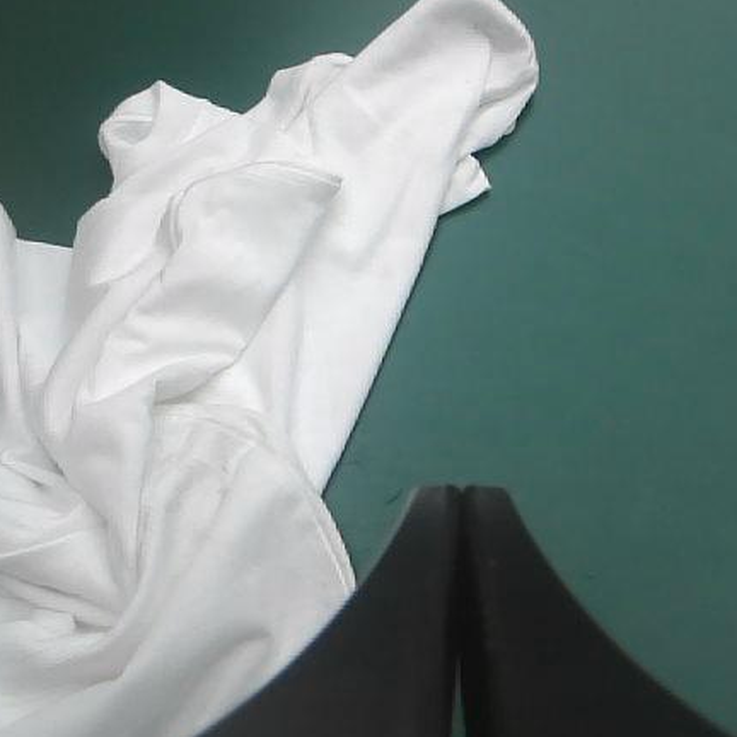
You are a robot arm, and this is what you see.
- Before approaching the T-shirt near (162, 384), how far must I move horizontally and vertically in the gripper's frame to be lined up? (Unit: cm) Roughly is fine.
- Go 13 cm to the left and 8 cm down.
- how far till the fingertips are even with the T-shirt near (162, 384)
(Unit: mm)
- Looks like 228 mm.
